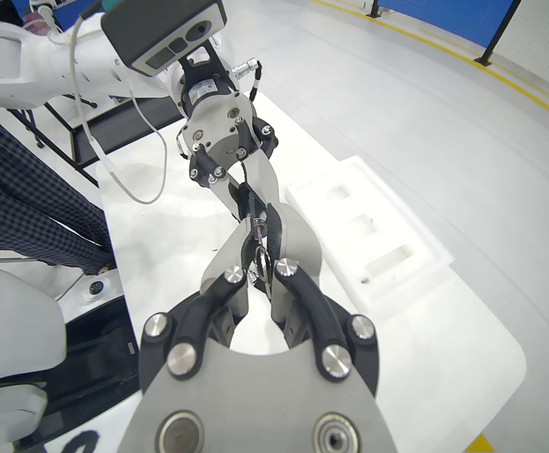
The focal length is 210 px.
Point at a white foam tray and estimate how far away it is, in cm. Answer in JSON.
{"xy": [378, 249], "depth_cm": 39.9}
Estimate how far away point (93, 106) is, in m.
1.97
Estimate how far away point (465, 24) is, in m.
1.77
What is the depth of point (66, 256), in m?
0.78
